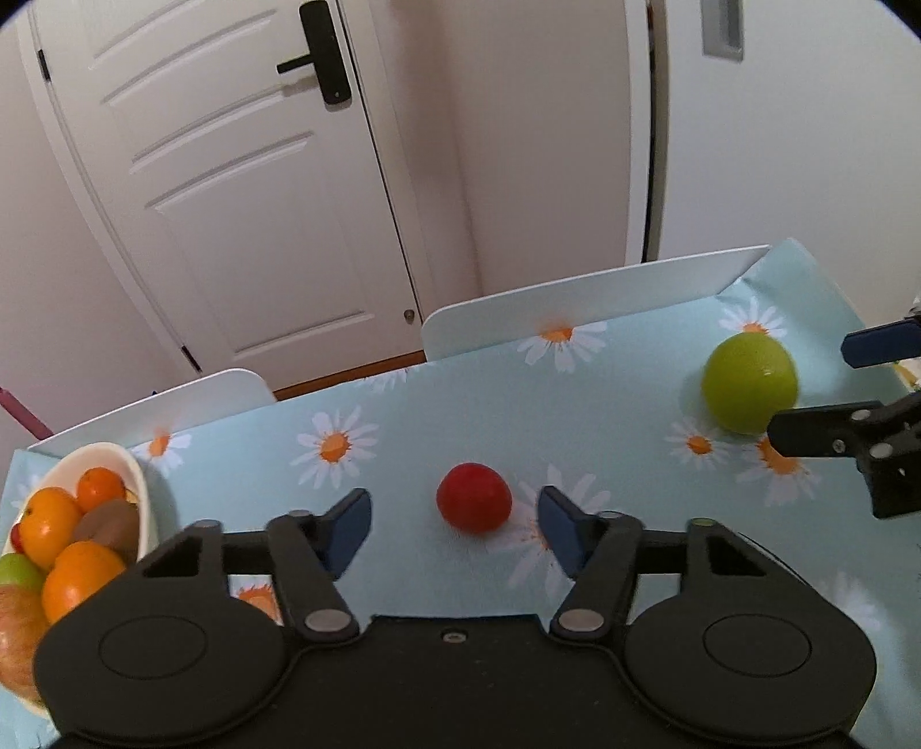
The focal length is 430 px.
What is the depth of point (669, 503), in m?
0.188
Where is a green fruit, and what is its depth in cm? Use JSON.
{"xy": [749, 375], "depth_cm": 17.6}
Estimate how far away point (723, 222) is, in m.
0.317
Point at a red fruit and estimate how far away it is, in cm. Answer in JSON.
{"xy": [475, 498], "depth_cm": 18.3}
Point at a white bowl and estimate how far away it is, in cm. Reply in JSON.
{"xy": [110, 456], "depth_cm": 22.6}
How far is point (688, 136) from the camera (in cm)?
25.3
